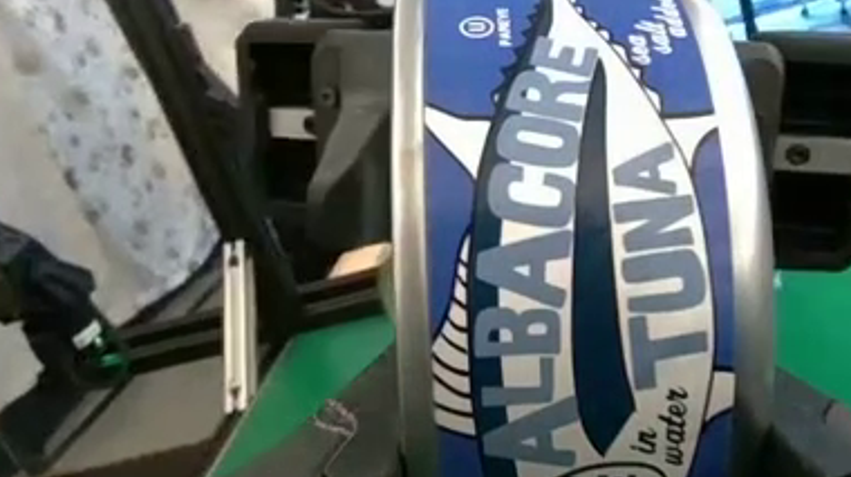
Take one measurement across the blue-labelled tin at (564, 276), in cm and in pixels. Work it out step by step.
Actual span ≈ 3.4 cm
Edge pixels: (392, 282), (770, 270)
Span in the image = √((770 − 392)² + (282 − 270)²) = 378 px
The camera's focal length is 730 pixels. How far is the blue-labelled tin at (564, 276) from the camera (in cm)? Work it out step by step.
Distance from the camera = focal length × actual span ÷ span in the image = 730 × 3.4 ÷ 378 = 6.6 cm
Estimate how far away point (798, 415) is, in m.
0.072
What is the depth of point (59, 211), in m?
2.726
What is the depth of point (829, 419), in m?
0.071
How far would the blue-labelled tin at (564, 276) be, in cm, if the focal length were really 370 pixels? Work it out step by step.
Distance from the camera = focal length × actual span ÷ span in the image = 370 × 3.4 ÷ 378 = 3.3 cm
